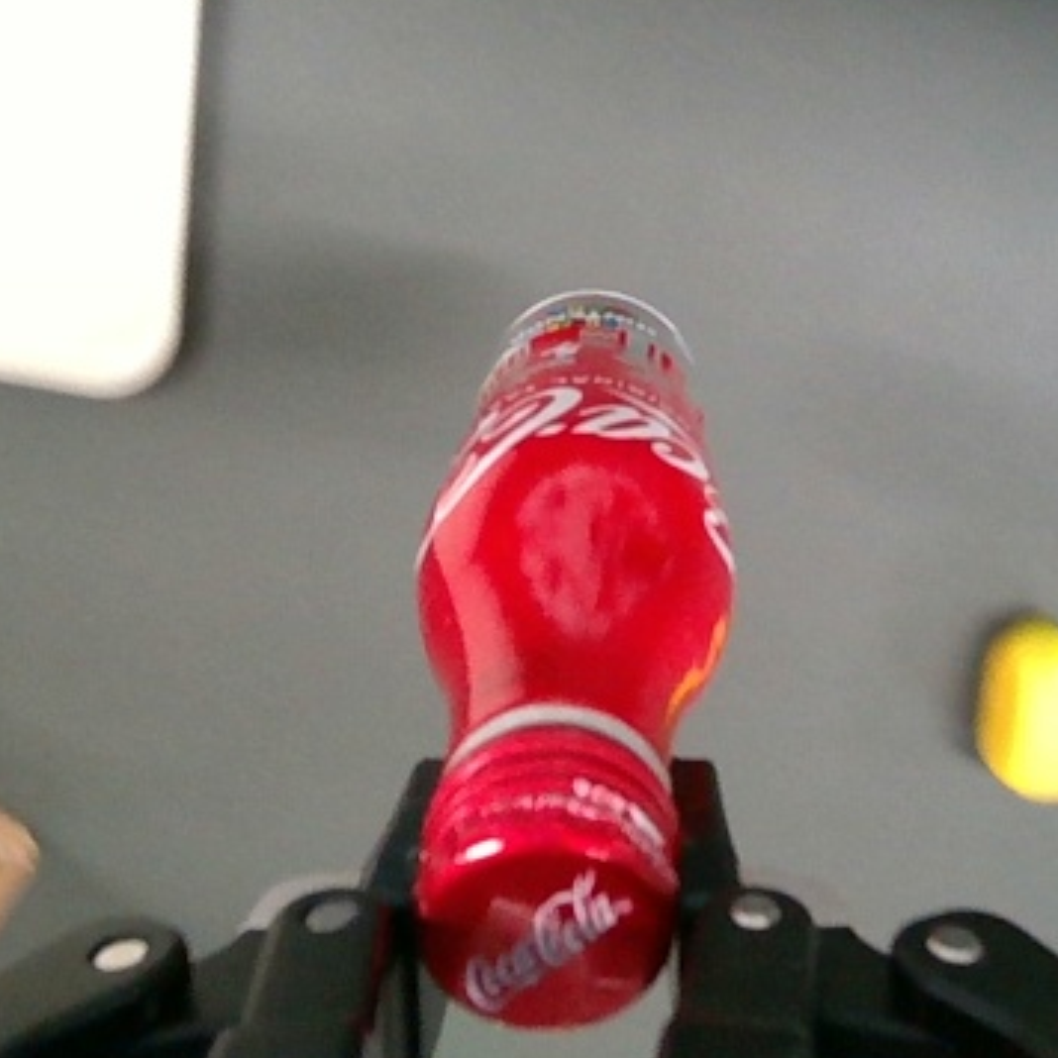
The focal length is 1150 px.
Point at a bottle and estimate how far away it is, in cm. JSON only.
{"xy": [572, 557], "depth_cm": 15.8}
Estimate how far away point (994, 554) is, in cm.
50.4
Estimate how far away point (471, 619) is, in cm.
15.4
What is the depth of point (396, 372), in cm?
46.9
